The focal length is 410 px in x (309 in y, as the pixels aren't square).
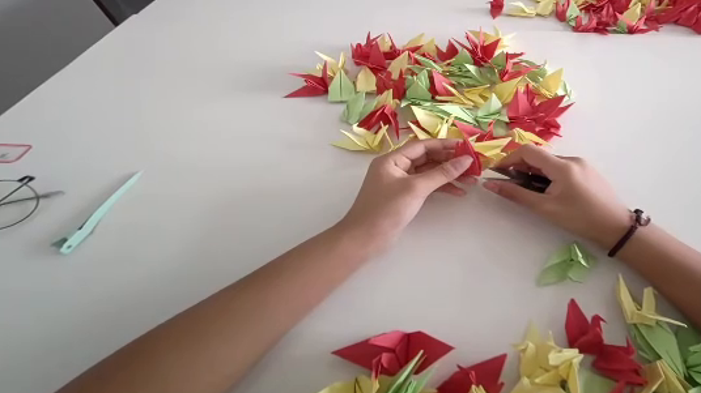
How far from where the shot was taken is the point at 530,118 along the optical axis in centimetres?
38.5

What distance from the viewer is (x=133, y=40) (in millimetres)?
543

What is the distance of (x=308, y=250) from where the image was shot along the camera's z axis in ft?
1.04

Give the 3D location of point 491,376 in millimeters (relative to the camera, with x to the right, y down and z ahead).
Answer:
(92, 143, 305)

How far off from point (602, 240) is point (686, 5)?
0.52 metres

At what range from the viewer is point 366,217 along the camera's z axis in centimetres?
31.5

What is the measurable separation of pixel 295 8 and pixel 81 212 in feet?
1.32

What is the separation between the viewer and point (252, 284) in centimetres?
31.6

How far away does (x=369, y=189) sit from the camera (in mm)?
332

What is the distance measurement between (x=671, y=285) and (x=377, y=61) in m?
0.39

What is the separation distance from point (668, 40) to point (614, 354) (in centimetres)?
50.1

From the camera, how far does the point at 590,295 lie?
1.031ft

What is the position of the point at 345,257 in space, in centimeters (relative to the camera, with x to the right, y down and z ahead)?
(0.0, 4.9, 31.4)

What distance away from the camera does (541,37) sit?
1.584 feet

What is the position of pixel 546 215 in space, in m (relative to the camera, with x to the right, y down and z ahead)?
(0.148, 0.023, 0.315)

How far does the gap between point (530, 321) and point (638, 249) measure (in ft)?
0.33

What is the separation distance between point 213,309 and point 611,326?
9.98 inches

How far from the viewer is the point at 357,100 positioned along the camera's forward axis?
1.365ft
